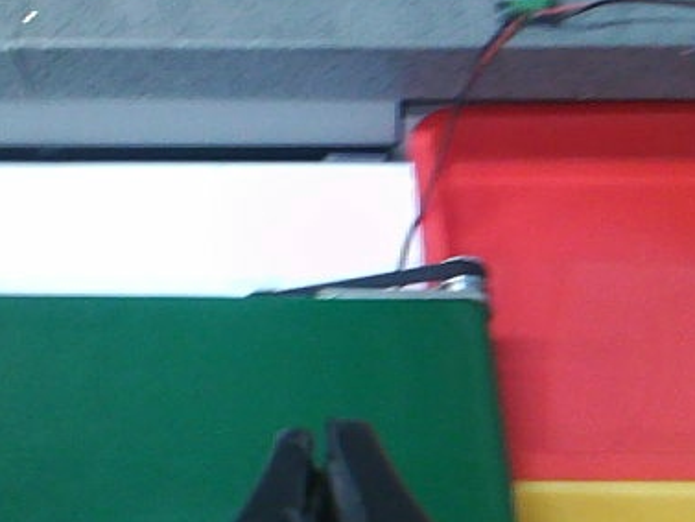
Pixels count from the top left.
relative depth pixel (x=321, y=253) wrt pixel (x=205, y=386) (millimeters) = 146
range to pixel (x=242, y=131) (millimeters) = 571
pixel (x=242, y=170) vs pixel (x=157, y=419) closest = pixel (x=157, y=419)
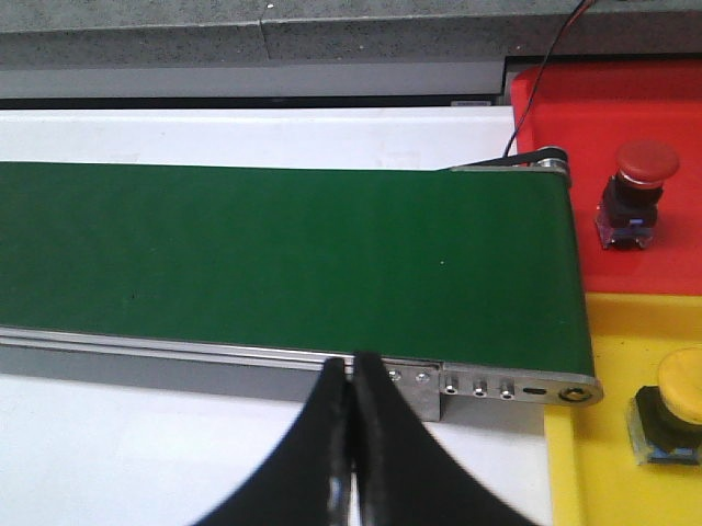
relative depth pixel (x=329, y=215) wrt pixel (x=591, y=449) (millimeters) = 50
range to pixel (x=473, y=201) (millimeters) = 356
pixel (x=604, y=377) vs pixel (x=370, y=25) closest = pixel (x=604, y=377)
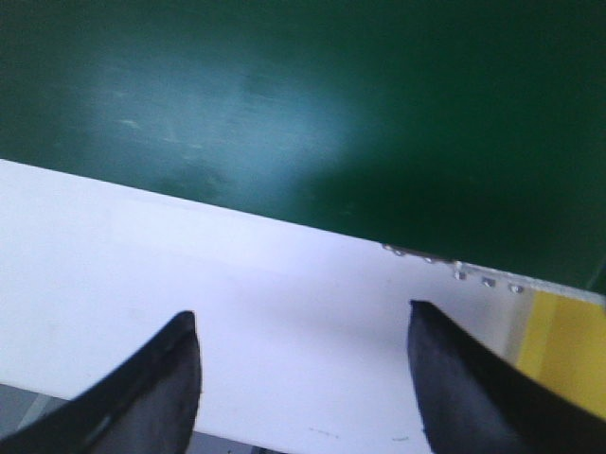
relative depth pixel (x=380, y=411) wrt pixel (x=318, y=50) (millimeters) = 82
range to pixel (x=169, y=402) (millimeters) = 92
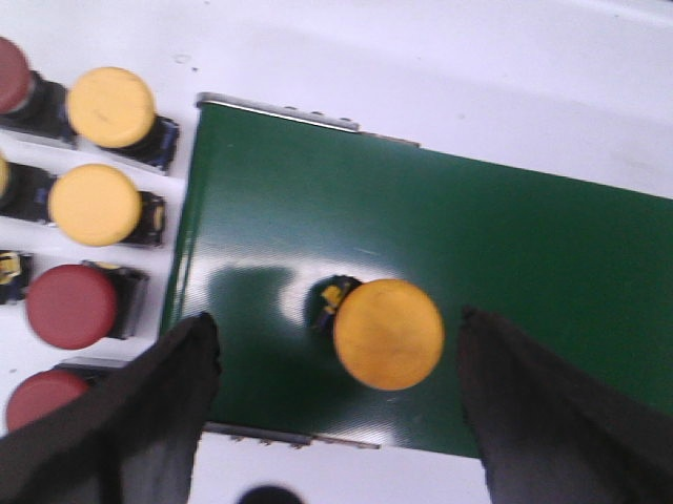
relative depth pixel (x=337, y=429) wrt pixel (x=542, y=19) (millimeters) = -114
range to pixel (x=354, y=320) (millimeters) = 172
